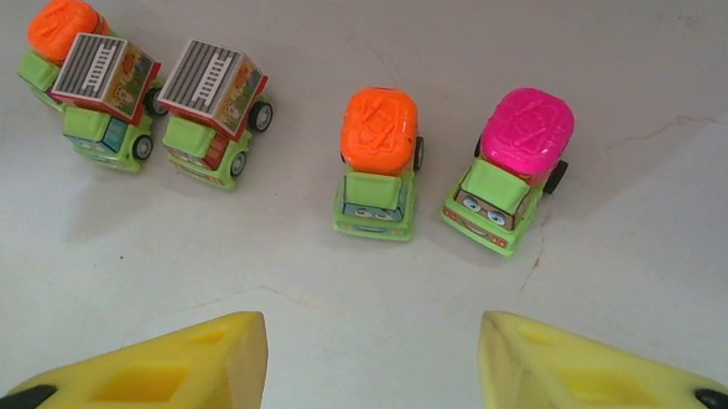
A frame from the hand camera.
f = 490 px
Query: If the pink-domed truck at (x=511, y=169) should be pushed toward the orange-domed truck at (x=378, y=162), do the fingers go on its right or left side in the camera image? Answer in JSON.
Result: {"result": "right"}
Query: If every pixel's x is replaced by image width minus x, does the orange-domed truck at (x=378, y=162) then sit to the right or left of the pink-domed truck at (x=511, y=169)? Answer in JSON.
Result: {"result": "right"}
